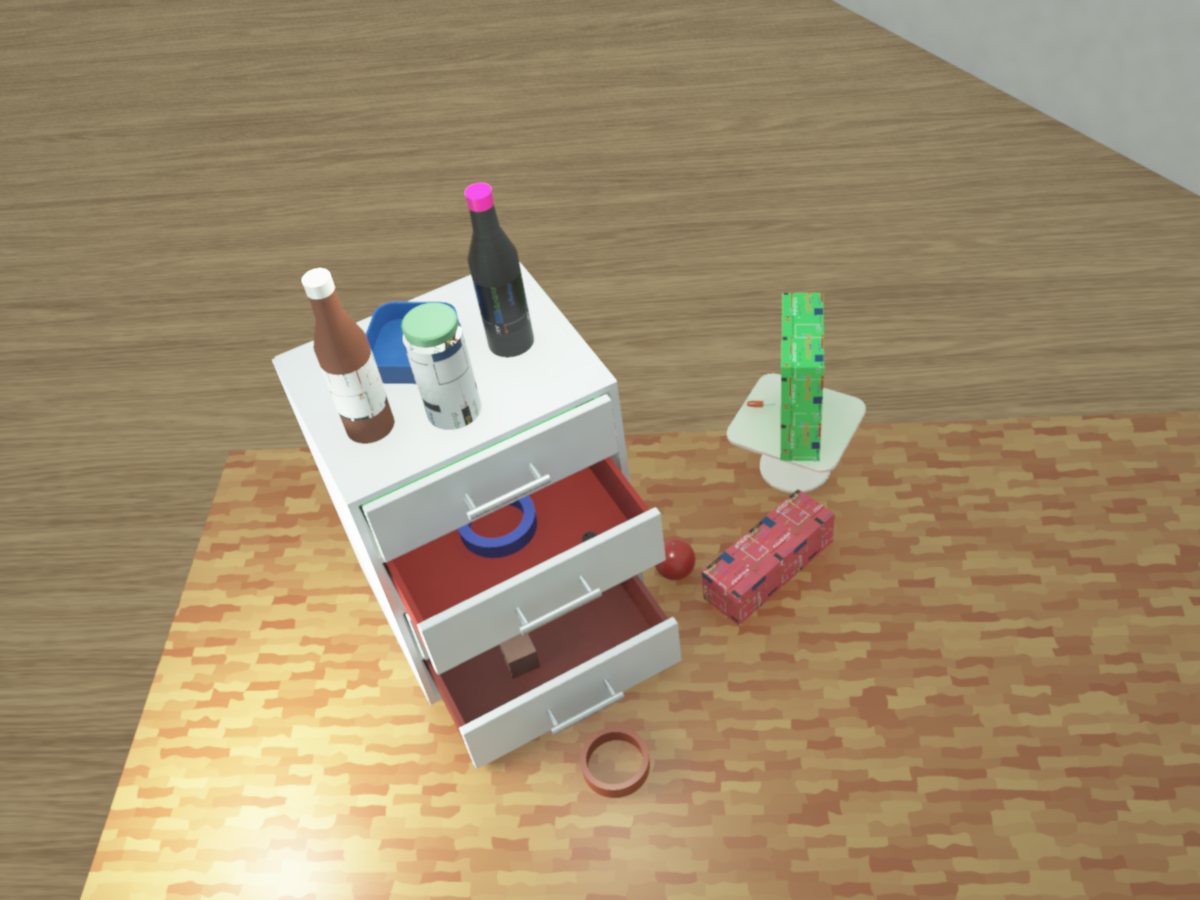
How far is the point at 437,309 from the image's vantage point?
4.347 feet

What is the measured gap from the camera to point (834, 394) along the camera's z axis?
1.845m

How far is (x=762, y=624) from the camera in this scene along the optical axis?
171.1 centimetres

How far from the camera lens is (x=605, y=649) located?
1.696 metres

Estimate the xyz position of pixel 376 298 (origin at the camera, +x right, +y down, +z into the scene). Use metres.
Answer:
(-0.653, -0.443, 3.456)

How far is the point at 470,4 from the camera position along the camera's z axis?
4.589 meters

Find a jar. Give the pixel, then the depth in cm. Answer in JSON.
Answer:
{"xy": [441, 366], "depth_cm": 132.3}

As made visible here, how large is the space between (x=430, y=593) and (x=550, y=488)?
22.2 cm

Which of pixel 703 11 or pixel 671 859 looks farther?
pixel 703 11

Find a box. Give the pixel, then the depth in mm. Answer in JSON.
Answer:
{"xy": [767, 556], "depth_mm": 1705}

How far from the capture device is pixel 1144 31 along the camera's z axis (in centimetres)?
326.7

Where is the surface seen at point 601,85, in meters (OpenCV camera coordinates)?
(0.005, -1.264, 4.099)

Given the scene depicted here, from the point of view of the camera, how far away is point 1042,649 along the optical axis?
1636 mm

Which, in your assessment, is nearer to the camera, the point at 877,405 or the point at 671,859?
the point at 671,859

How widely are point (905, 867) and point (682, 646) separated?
424 mm

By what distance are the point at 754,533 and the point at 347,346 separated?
70.6cm

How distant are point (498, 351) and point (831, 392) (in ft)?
2.018

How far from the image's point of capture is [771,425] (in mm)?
1816

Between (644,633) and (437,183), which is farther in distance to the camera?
(437,183)
